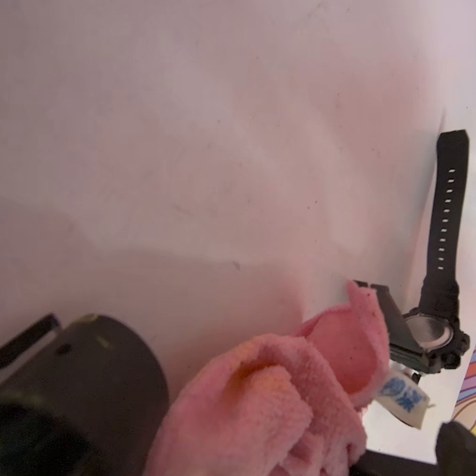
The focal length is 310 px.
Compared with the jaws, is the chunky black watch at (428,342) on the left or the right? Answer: right
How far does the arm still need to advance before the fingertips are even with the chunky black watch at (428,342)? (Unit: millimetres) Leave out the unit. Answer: 108
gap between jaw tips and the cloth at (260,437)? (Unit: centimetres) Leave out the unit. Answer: 1.2
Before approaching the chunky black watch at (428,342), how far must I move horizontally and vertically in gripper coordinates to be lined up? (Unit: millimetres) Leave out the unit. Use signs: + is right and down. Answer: [103, 57]
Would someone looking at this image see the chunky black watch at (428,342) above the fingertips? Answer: yes
